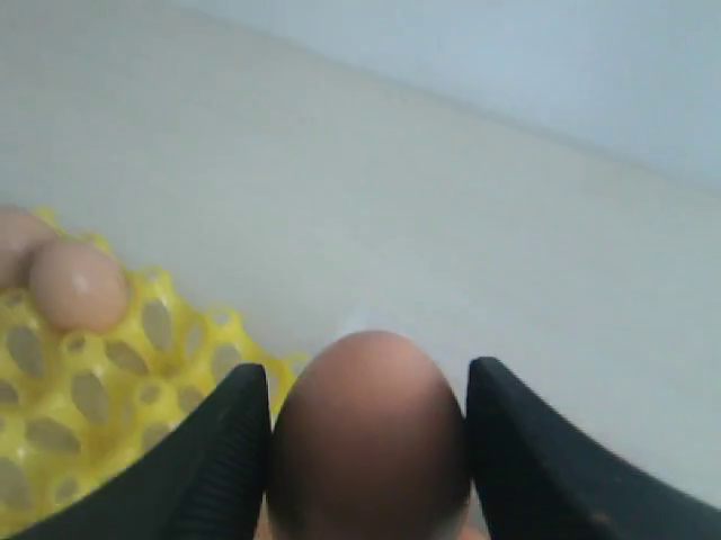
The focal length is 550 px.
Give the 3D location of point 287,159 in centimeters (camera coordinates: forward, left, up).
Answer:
(41.7, 5.3, 6.7)

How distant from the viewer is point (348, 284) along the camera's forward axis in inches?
13.83

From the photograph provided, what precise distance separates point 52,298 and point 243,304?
0.10 meters

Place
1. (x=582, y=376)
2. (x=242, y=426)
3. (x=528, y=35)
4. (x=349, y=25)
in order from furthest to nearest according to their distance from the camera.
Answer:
1. (x=349, y=25)
2. (x=528, y=35)
3. (x=582, y=376)
4. (x=242, y=426)

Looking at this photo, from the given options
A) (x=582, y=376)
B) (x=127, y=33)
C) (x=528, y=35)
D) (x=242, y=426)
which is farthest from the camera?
(x=127, y=33)

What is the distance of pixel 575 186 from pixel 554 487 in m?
0.36

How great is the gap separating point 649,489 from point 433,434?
0.04m

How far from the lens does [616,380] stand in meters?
0.31

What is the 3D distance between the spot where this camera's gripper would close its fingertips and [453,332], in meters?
0.22

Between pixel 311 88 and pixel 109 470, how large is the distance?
12.93 inches

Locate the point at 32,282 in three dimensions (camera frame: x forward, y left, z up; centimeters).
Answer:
(28.1, 16.3, -1.8)

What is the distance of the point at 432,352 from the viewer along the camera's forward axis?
0.32 meters

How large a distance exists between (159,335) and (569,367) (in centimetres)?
22.3

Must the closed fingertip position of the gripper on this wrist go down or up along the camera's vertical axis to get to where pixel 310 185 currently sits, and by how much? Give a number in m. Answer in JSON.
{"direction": "up", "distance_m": 0.079}

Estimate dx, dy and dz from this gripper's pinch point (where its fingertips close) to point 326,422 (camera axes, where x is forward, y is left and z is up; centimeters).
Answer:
(-1.5, 0.8, 0.1)

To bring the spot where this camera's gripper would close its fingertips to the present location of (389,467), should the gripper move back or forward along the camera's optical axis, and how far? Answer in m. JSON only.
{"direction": "back", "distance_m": 0.020}

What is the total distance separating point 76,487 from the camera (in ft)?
0.72

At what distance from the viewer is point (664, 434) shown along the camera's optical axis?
0.29 metres

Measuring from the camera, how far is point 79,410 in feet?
0.84

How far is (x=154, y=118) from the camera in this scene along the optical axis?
17.50 inches

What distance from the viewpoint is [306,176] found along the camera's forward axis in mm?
407

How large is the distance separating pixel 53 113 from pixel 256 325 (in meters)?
0.27

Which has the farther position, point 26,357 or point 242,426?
point 26,357

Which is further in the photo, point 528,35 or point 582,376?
point 528,35

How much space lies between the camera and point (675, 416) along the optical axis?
0.977 feet

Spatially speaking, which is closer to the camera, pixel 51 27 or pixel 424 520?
pixel 424 520

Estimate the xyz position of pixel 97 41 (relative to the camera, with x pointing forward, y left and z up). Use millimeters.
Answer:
(504, 235, 186)
